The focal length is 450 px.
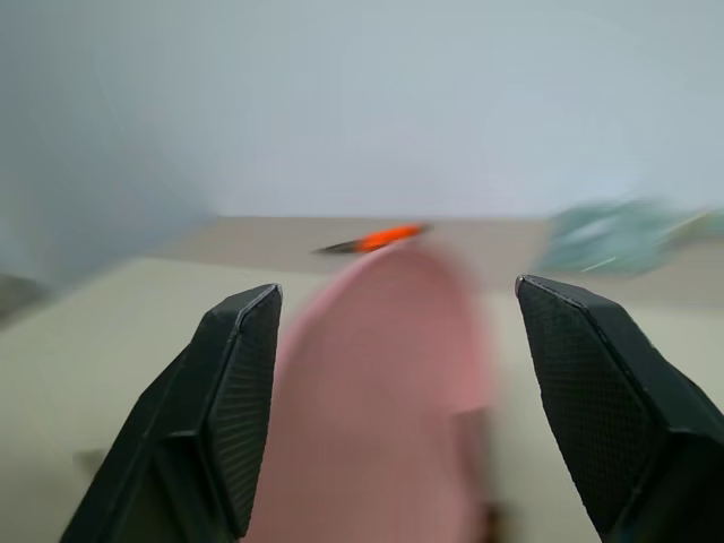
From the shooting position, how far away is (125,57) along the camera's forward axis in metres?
0.846

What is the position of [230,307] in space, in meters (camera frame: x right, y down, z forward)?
(-0.022, 0.006, 0.079)

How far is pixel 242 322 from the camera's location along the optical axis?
0.244 ft

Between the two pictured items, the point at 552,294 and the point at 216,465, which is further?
the point at 552,294

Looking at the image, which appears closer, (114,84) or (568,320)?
(568,320)

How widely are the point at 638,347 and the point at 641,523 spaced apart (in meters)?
0.025

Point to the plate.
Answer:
[385, 385]

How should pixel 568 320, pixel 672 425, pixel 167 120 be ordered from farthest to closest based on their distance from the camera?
pixel 167 120 > pixel 568 320 > pixel 672 425

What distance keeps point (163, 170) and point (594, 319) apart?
1.000 m

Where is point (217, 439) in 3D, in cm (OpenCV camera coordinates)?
(-1.9, 2.3, 6.1)

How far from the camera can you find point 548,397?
0.087 m

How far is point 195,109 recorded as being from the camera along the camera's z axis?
83.4 centimetres

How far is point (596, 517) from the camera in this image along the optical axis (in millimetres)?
69

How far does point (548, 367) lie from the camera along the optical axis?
8.7 centimetres

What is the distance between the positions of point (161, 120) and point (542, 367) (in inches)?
37.42

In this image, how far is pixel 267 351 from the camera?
8.7cm

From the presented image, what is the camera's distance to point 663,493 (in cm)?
5.9
